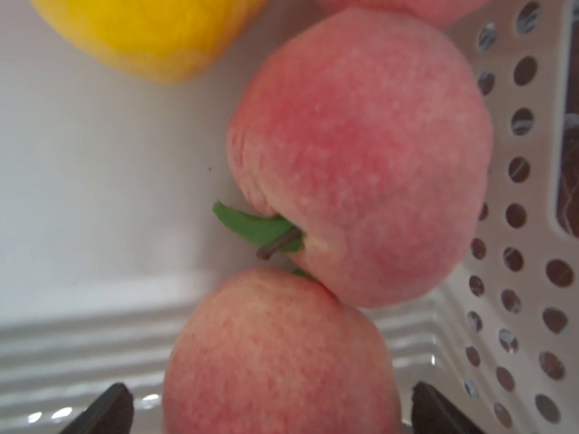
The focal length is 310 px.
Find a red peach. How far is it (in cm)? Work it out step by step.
Pixel: (359, 135)
Opposite edges: (290, 41), (456, 263)
Size in pixels = sqrt((456 - 290)^2 + (263 - 41)^2) = 277 px
Physical size: about 6.6 cm
Distance from the camera = focal length * physical size / size in pixels = 310 * 6.6 / 277 = 7.4 cm
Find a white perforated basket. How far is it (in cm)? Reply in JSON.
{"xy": [25, 303], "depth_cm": 12.6}
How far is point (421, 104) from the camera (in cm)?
6.6
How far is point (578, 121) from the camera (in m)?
0.147
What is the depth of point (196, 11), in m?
0.073
